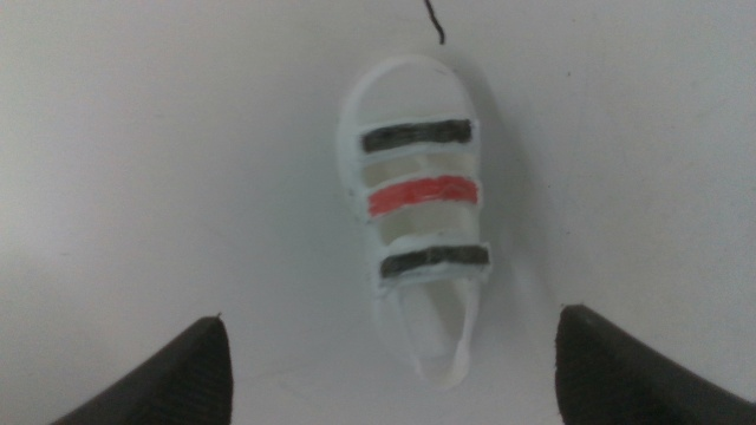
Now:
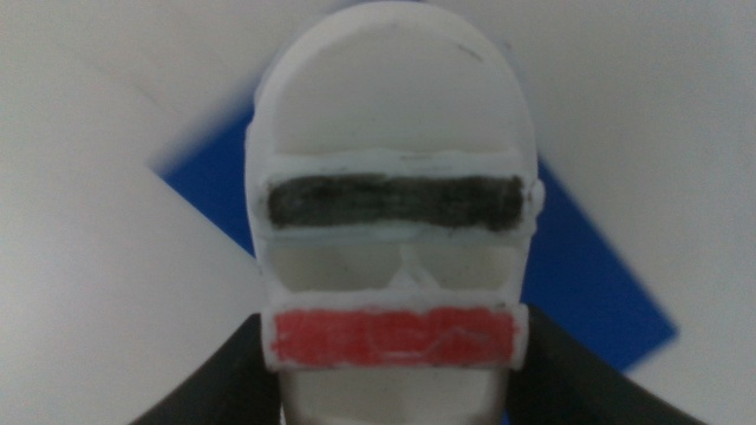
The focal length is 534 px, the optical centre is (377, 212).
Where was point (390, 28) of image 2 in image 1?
moved
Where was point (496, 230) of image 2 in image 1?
moved
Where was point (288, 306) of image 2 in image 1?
moved
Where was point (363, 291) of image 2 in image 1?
moved
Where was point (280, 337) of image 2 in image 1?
moved
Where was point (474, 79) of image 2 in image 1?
moved
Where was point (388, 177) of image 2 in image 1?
moved
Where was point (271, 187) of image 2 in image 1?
moved
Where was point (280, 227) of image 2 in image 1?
moved
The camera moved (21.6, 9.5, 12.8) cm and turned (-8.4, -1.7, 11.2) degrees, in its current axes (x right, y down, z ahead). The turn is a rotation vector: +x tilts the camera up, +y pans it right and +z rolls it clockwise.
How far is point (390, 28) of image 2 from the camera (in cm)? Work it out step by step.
Same point in image 1: it moved, so can't triangulate
Estimated depth ≈ 8.9 cm
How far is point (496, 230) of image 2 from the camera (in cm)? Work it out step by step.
Same point in image 1: it moved, so can't triangulate
Estimated depth ≈ 9.0 cm
